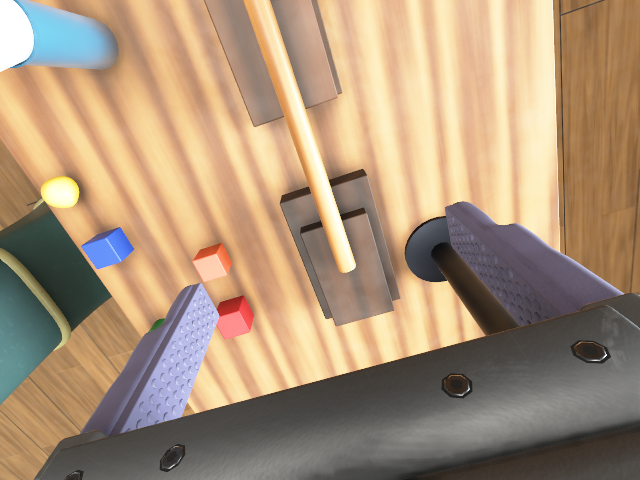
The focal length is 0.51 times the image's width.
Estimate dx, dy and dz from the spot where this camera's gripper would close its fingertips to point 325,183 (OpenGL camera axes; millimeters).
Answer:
(4, 76, -237)

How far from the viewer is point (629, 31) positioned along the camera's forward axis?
1090 mm

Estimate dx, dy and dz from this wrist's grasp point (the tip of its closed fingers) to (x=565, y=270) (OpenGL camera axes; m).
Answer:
(0.060, 0.003, 0.066)

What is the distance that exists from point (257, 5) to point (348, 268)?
296 mm

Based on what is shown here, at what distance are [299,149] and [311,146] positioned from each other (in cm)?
1.4

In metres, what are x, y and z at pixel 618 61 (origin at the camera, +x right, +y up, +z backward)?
(0.989, 0.591, -1.126)

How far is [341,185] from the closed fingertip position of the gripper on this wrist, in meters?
0.296

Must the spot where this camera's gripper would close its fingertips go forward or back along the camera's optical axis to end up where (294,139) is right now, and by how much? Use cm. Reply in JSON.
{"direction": "forward", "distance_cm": 21.7}

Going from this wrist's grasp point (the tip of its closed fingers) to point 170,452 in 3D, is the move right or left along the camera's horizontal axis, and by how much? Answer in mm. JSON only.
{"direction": "left", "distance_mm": 29}

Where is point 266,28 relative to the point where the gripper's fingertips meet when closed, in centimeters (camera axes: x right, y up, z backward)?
(-5.3, 21.1, -16.9)

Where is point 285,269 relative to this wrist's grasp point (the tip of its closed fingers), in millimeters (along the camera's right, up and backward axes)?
(-56, -35, -382)

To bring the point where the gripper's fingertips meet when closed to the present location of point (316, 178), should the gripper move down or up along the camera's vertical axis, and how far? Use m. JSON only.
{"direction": "up", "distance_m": 0.080}

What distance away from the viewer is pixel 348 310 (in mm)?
491

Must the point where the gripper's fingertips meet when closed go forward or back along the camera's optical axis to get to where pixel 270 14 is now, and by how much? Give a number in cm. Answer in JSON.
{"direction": "forward", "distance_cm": 16.8}

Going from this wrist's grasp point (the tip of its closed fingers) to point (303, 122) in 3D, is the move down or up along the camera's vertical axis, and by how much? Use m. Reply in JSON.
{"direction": "up", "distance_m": 0.135}

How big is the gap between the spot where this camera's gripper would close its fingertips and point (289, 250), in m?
0.371

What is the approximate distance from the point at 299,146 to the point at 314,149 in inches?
0.66

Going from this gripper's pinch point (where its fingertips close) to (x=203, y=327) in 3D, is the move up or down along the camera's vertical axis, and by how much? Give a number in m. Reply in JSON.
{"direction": "down", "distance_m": 0.026}

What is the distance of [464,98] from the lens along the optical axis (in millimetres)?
435

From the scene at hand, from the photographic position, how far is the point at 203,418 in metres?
0.065
